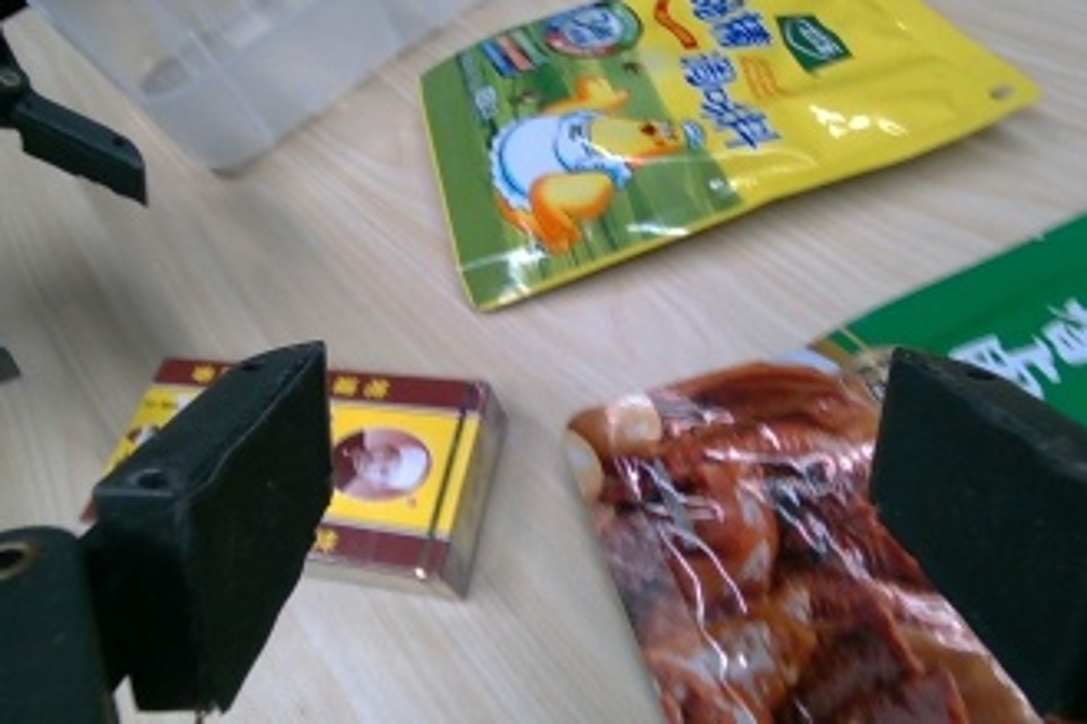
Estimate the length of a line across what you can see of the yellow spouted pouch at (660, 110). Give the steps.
Real span ≈ 20.0 cm
Endpoints: (445, 189), (932, 12)
Span in pixels = √((932 - 445)² + (189 - 12)²) = 518 px
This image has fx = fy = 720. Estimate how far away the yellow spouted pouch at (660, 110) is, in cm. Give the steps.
Depth = focal length · real span / span in pixels = 720 · 20.0 / 518 = 27.8 cm
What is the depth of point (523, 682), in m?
0.19
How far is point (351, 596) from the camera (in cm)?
21.1
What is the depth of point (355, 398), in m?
0.22
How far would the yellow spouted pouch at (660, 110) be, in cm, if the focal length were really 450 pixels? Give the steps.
Depth = focal length · real span / span in pixels = 450 · 20.0 / 518 = 17.4 cm
